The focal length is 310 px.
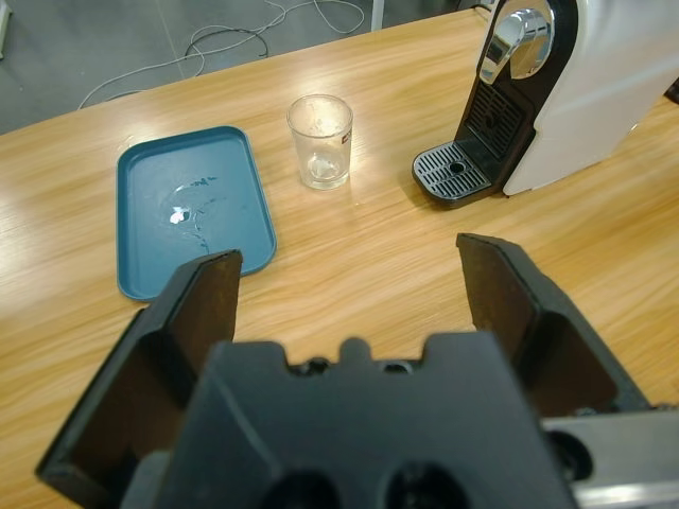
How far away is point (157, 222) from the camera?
0.380 metres

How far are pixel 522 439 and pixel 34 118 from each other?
7.907 feet

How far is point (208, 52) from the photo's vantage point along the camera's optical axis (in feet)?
5.911

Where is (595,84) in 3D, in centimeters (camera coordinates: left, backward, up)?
(-22.0, -27.2, 16.9)

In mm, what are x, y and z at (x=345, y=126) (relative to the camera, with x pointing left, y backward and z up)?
(1, -338, 159)

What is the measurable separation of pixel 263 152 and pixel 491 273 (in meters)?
0.407

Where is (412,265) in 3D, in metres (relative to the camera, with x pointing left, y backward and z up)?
(-0.074, -0.356, 0.011)

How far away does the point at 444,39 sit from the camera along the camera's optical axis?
1.831ft

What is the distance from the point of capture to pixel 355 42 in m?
0.550

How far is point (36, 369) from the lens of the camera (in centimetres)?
30.3

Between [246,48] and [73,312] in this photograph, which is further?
[246,48]

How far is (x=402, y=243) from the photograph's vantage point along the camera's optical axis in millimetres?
369

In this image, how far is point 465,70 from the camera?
1.703 ft

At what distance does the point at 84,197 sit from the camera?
39.5 centimetres

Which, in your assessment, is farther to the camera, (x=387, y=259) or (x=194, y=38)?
(x=194, y=38)

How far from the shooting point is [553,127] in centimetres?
30.4

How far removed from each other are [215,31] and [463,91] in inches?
82.69

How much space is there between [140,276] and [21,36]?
9.954 ft

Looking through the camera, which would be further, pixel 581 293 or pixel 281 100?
pixel 281 100

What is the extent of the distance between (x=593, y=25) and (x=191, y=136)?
1.464 feet

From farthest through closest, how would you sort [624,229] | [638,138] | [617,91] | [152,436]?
[638,138] > [624,229] > [617,91] > [152,436]

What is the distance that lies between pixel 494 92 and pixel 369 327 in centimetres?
26.9

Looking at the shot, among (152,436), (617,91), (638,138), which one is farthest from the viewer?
(638,138)
